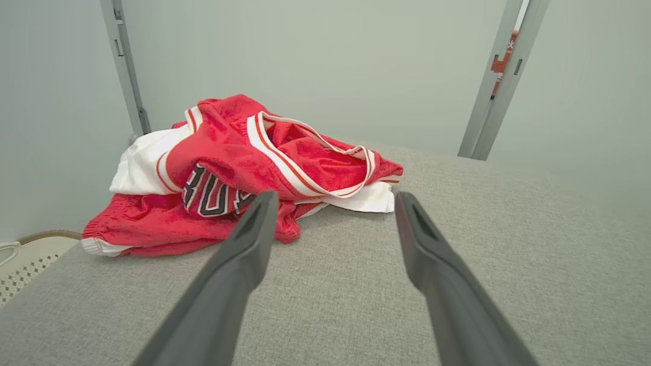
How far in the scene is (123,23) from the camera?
31.34 inches

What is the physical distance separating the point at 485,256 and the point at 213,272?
270 mm

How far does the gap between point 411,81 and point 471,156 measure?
0.256 m

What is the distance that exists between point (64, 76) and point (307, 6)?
51.8 cm

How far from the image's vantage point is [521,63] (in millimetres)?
643

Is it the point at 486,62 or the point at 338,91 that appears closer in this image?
the point at 486,62

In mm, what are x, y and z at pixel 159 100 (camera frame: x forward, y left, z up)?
(900, 508, 255)

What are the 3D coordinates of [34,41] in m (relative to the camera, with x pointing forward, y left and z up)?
(0.481, 0.498, 0.243)

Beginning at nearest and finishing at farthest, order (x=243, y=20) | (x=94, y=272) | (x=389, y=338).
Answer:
(x=389, y=338) < (x=94, y=272) < (x=243, y=20)

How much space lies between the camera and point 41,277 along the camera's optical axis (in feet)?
0.792

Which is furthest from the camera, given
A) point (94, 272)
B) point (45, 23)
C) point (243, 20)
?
point (243, 20)

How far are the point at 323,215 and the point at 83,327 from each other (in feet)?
0.694

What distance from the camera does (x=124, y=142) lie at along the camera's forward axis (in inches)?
27.71

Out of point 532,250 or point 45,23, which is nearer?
point 532,250

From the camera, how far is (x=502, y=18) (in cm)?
61.1

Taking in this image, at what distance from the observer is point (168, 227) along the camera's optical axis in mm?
244

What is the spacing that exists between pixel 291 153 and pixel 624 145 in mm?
841

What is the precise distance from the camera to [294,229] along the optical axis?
0.270m

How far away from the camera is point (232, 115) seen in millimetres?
317

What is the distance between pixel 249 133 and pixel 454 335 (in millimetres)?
268

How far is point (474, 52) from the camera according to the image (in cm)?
65.4

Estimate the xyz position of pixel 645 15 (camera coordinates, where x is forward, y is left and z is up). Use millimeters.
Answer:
(544, -643, 337)
